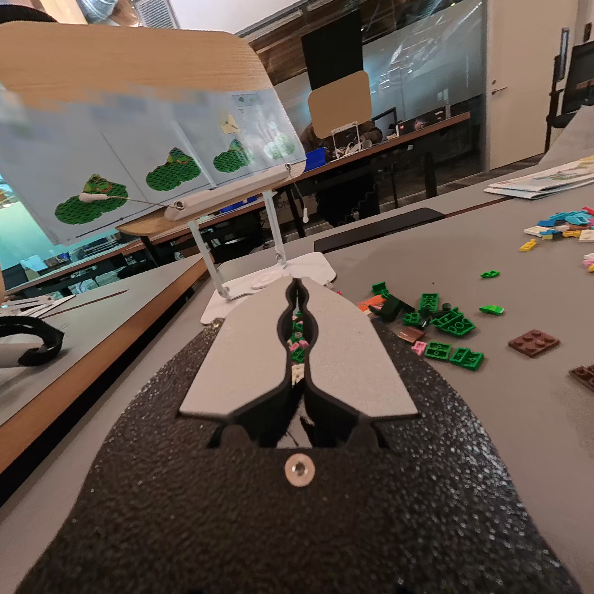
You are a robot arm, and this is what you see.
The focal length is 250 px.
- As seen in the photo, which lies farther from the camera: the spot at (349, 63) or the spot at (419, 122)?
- the spot at (419, 122)
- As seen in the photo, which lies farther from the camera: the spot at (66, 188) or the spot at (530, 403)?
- the spot at (66, 188)
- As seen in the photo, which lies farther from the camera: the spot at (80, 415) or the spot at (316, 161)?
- the spot at (316, 161)
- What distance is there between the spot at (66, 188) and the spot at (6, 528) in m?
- 0.294 m
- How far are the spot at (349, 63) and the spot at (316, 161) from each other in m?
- 0.505 m
